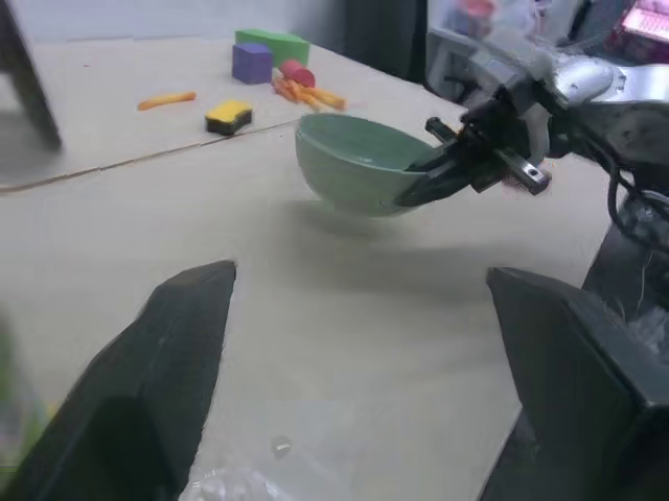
### How far is the spot at pixel (441, 400) from me, looking through this camera, in centimetres? A rough figure will do. Don't use digits.
twenty-four centimetres

### How far is the spot at pixel (322, 16) from me, looking through this camera, in centimetres? A rough figure will do. Don't use digits.
ninety-three centimetres

### How far is the spot at pixel (641, 142) from me, looking through this camera, in centimetres? A rough figure will do. Don't use digits.
twenty-nine centimetres

